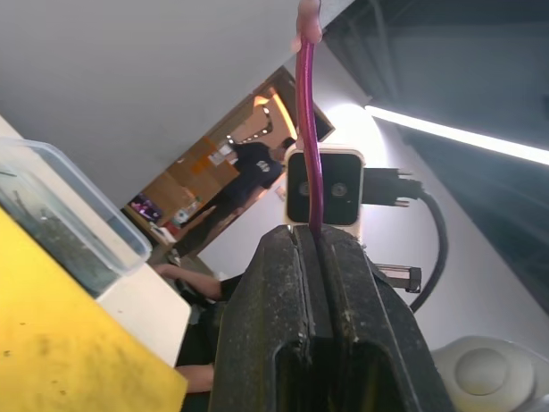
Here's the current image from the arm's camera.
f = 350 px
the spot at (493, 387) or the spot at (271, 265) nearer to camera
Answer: The spot at (271, 265)
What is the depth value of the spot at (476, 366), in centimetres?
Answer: 25.6 cm
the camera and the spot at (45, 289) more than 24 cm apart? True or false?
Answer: True
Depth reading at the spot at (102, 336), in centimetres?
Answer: 32.6 cm
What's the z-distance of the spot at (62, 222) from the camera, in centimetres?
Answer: 37.9 cm
